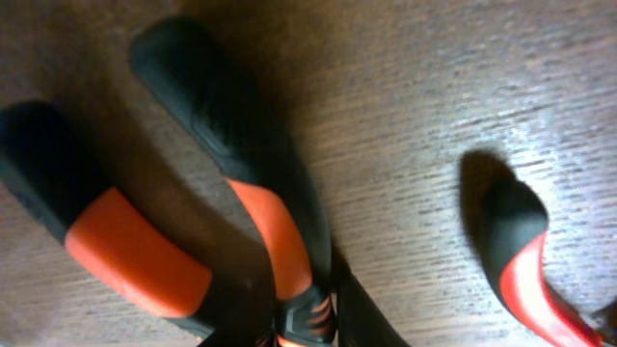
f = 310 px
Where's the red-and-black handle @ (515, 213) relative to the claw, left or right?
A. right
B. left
A. right
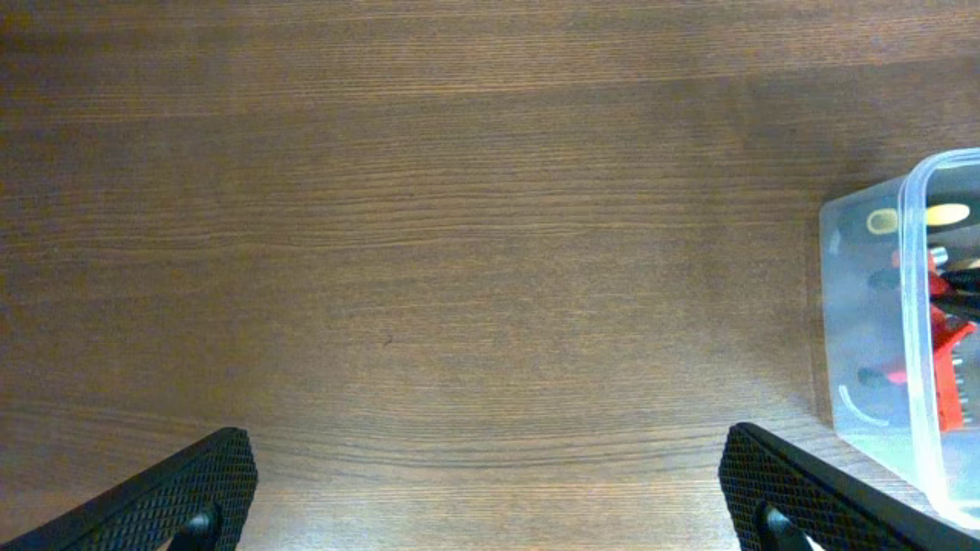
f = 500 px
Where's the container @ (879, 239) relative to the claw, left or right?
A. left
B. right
B. right
